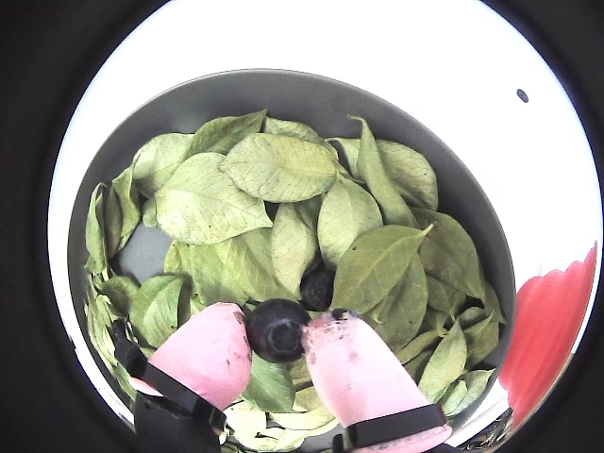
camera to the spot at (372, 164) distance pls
12.3 cm

